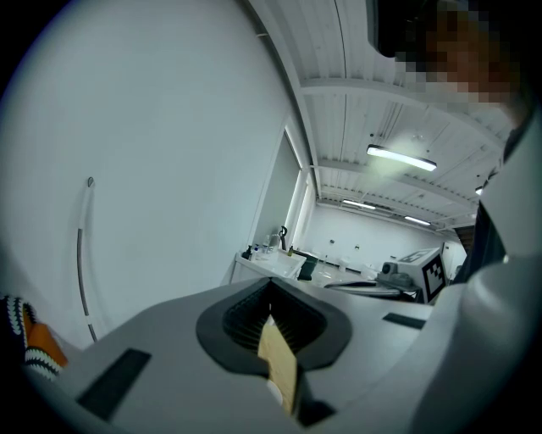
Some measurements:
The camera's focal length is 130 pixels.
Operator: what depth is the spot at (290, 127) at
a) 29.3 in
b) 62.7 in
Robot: b
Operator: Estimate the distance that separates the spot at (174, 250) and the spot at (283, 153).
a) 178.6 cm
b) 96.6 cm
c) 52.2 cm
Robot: a
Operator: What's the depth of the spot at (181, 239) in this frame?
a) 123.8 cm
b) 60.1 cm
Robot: b
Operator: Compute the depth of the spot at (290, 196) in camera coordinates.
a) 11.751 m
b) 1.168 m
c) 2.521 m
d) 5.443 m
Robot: c
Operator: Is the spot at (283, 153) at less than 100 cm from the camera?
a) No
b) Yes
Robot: a
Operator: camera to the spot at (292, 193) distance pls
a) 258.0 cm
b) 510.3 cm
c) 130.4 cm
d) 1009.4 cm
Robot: a
